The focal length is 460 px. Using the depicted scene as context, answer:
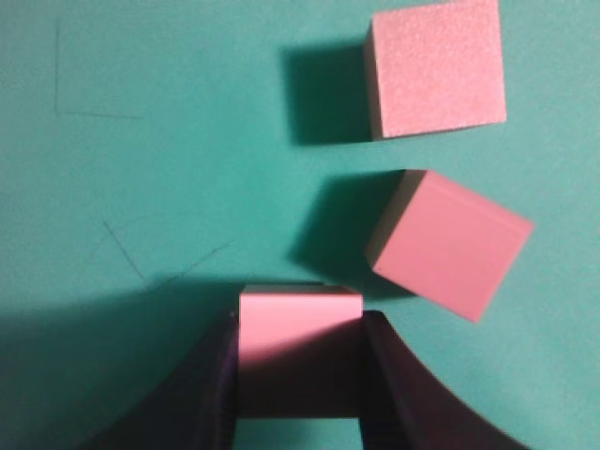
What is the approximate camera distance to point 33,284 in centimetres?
15.4

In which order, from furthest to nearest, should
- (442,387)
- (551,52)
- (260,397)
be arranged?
(551,52), (260,397), (442,387)

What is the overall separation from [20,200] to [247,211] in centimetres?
7.5

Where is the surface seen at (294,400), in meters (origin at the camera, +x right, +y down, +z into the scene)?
(-0.002, 0.045, 0.107)

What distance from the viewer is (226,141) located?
146 mm

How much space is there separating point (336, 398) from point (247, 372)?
0.075ft

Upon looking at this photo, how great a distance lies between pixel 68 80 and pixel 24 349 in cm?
9.1

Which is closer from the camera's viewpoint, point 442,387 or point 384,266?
point 442,387

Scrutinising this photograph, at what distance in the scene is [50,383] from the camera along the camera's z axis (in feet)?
0.52

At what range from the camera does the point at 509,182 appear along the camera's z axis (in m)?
0.14

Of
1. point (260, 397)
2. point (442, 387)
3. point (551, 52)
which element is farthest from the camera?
point (551, 52)

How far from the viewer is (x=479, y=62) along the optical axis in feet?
0.37

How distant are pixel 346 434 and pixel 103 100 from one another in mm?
135

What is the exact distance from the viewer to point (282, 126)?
0.14 m

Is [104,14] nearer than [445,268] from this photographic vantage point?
No

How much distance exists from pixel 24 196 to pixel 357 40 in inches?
4.65

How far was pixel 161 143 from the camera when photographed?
5.81 inches

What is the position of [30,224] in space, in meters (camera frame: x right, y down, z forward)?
(-0.089, 0.005, 0.153)

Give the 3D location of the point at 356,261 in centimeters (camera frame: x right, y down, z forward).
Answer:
(1.8, 1.7, 14.8)

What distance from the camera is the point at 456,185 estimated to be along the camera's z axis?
0.386 ft

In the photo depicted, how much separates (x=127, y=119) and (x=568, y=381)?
0.542 feet

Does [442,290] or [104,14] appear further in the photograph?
[104,14]

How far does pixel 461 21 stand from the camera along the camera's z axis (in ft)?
0.37
